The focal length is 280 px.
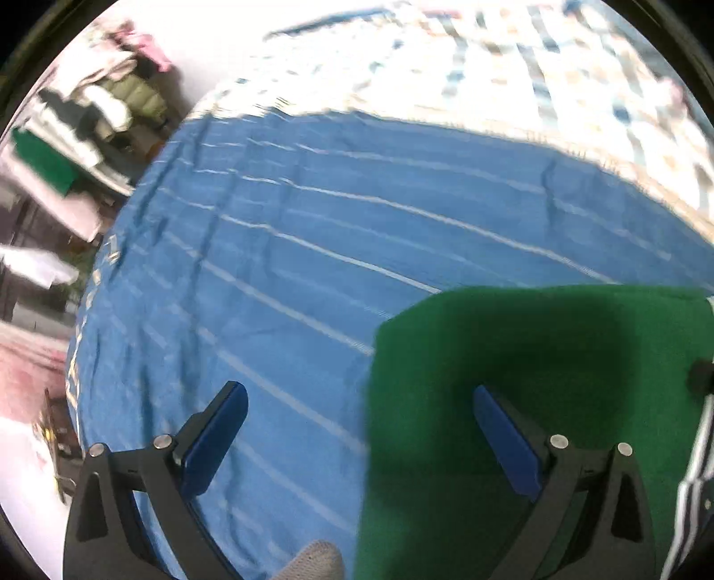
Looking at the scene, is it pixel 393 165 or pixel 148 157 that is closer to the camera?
pixel 393 165

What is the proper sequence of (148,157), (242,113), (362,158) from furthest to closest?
(148,157)
(242,113)
(362,158)

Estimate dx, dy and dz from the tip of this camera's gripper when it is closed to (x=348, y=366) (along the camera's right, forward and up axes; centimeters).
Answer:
(-1.0, 7.8, -1.4)

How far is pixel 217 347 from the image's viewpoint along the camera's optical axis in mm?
251

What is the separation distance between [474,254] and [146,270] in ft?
1.527

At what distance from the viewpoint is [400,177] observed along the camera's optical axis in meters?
0.256

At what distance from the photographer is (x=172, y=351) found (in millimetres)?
269

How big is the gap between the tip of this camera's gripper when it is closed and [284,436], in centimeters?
12.5

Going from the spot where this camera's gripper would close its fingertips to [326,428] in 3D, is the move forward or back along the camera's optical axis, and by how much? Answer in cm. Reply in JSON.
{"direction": "forward", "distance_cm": 6.6}

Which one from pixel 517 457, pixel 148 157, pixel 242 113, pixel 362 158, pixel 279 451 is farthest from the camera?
pixel 148 157

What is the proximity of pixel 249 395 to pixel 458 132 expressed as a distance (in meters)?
0.356

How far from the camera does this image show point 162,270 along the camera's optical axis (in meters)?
0.327

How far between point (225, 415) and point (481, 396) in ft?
0.328

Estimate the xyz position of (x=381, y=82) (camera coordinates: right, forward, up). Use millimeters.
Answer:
(31, 325, 345)

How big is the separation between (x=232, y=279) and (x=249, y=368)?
0.102 meters

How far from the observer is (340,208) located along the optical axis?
0.263m

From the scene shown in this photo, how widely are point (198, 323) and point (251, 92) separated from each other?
53.2cm

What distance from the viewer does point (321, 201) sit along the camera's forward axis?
27.4 cm

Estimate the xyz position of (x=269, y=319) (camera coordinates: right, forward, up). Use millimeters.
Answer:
(-85, 243, -15)

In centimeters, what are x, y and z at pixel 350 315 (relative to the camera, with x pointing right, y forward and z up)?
(-0.9, 22.2, -1.0)

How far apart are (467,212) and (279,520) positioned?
326 mm

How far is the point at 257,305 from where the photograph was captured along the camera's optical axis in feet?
0.828

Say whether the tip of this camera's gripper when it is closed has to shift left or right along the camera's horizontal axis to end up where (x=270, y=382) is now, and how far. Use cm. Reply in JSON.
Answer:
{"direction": "left", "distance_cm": 8.0}

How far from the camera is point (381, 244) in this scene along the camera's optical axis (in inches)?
9.29

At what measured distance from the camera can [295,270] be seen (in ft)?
0.828

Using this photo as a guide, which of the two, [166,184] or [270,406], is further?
[166,184]
